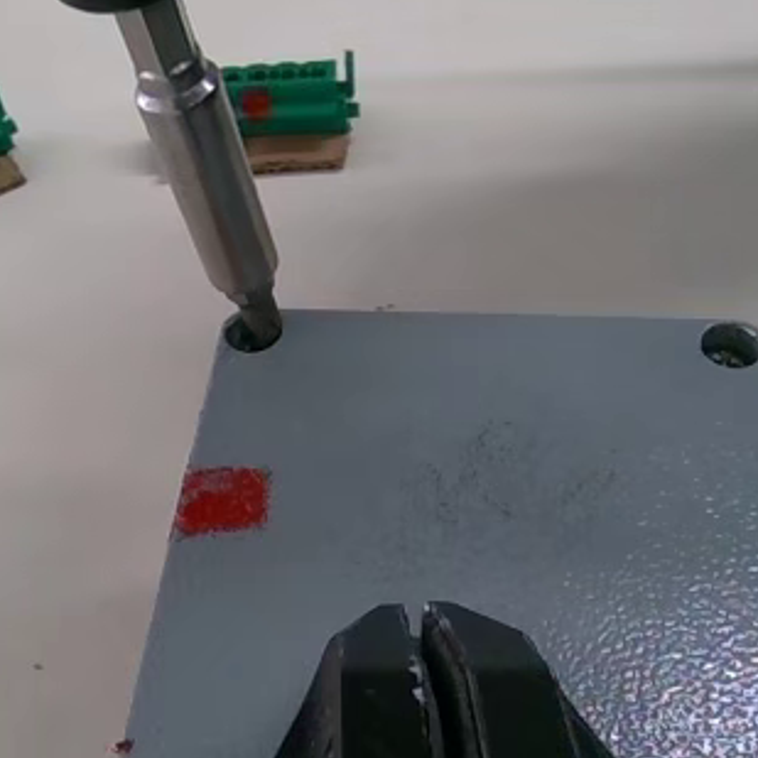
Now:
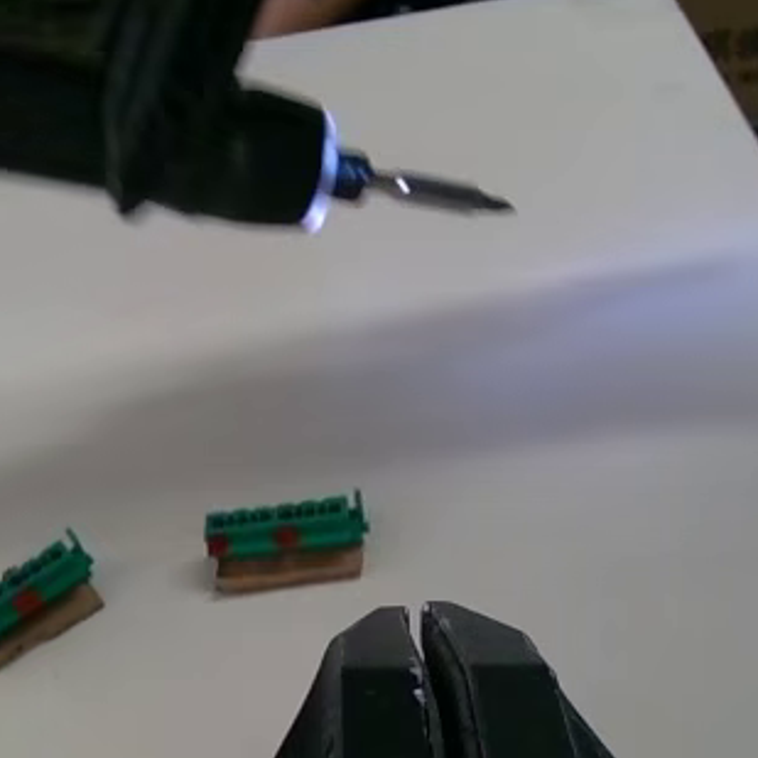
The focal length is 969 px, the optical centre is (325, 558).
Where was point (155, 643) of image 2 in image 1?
[83, 225]
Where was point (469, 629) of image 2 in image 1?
on the gripper
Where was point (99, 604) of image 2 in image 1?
[19, 180]
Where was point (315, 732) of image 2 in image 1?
on the gripper
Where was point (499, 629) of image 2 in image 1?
on the gripper
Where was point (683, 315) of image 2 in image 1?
out of view
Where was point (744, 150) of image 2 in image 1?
out of view
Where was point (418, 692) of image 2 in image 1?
on the gripper
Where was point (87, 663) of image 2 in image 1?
out of view
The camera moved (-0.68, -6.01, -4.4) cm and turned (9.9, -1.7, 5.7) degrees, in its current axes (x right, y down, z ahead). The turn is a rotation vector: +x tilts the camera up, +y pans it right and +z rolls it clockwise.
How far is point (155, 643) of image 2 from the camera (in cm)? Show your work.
Match in image 1: (83, 225)
Lens distortion: small
Corrected for the turn = (83, 225) rotated by (-9.9, 1.7, -5.7) degrees = (100, 427)
Shift in y = 427 - 643 = -216 px
Pixels from centre = 427 - 558 = -131 px
Depth = (focal length * move down - pixels from centre * move ahead) / shift = (969 * (-6.01) - (-131) * (-4.4)) / (-216) = (-5823.69 - 576.4) / (-216) = -6400.09 / (-216) = 29.6 cm
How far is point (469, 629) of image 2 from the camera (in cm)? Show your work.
Match in image 1: it moves with the camera, so can't triangulate
Depth by eye: about 8.4 cm
